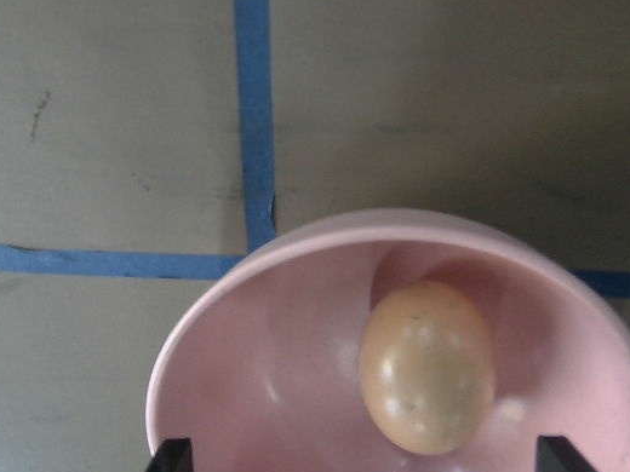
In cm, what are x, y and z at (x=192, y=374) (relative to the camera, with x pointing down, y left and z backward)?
(3.9, 3.5, -15.7)

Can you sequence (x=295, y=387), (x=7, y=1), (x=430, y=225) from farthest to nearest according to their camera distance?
(x=295, y=387) > (x=7, y=1) > (x=430, y=225)

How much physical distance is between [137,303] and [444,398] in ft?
0.36

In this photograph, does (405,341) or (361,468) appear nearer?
(405,341)

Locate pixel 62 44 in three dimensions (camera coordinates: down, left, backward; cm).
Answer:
(-5.7, 7.5, -16.7)

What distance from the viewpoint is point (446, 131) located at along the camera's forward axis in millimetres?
168

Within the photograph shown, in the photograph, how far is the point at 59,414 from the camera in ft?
0.75

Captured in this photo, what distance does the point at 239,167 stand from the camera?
0.580 feet

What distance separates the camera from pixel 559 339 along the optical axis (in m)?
0.16

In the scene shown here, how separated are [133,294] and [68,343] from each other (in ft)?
0.12

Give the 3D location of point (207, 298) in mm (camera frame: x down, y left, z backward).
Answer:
(15, 25, -131)

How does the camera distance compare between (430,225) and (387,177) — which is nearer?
(430,225)

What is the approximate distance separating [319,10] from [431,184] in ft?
0.20

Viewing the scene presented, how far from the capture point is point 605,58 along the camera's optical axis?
156 mm

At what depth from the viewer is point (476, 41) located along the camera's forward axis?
15.7 cm

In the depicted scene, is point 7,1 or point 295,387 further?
point 295,387

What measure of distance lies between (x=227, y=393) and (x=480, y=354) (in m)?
0.08

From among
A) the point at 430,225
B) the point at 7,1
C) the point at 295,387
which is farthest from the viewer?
the point at 295,387

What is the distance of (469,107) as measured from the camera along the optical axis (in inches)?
6.47

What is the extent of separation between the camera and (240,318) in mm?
165

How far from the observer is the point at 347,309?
7.19 inches

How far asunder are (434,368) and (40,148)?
0.14m

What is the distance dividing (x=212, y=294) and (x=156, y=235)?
0.07m
